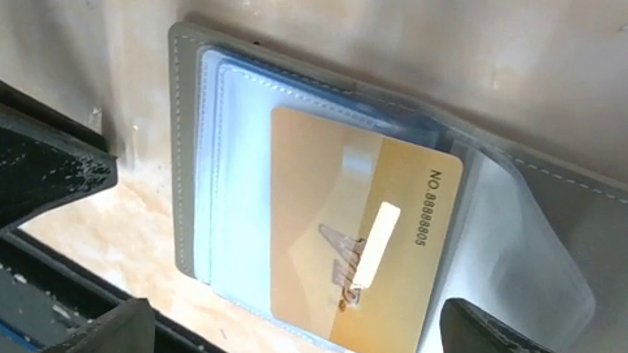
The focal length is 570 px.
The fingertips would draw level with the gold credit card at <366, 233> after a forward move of 24 millimeters.
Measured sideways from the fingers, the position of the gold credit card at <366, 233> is 20 millimeters right.
